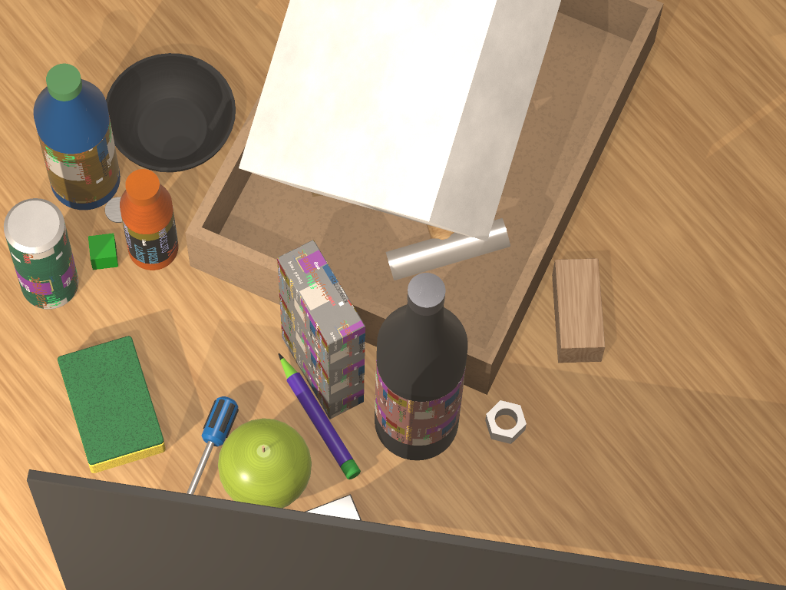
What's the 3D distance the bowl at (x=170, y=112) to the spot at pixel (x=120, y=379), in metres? 0.28
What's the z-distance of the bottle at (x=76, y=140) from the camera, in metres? 2.22
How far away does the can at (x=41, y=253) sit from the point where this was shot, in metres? 2.19
